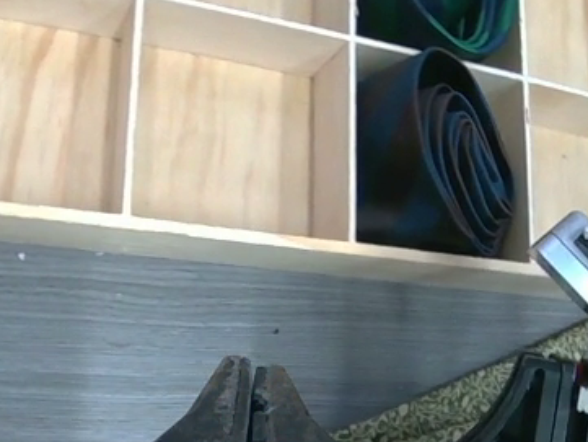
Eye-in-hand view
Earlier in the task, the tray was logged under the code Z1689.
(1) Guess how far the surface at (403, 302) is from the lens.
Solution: 399 mm
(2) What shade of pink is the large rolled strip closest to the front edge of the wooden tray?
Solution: It's dark blue, not pink.
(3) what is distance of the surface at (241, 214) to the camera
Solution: 370 mm
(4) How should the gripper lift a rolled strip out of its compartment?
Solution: Pinch all its layers so it doesn't unroll.
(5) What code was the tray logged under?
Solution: The tray was logged under the code Z1689.
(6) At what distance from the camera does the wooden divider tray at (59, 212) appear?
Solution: 289 mm
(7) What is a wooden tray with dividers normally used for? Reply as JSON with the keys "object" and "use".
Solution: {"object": "wooden tray with dividers", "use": "keeping small items sorted in separate compartments"}
